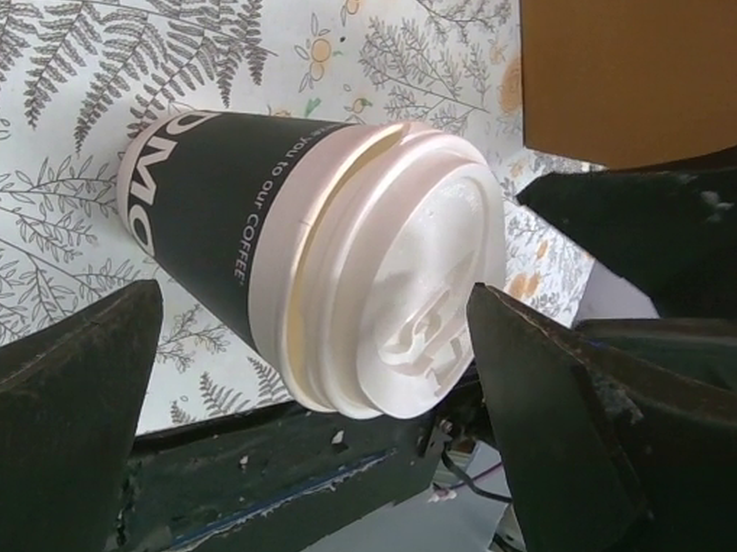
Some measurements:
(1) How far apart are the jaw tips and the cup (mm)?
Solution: Distance from the claw tips to the cup is estimated at 20 mm.
